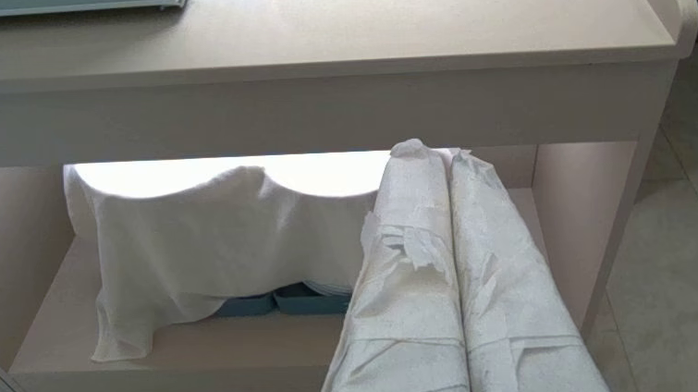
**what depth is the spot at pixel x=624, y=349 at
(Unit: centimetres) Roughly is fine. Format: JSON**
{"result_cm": 119}

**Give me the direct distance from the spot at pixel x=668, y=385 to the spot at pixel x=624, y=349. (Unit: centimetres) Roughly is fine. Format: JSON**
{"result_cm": 11}

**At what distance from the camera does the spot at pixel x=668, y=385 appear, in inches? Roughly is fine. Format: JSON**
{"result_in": 45}

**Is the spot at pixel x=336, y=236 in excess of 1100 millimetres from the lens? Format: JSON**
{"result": false}

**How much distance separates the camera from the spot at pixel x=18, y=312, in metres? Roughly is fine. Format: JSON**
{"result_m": 0.91}

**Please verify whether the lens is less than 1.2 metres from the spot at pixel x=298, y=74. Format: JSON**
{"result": true}

